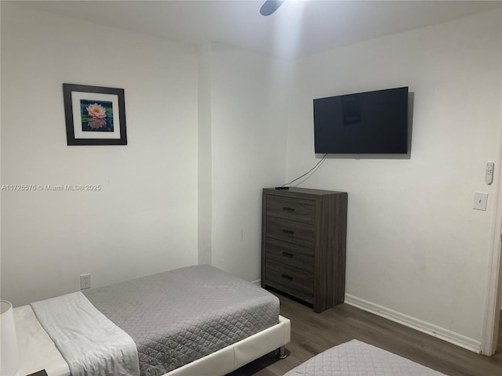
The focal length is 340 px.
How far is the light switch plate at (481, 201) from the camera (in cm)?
247.3
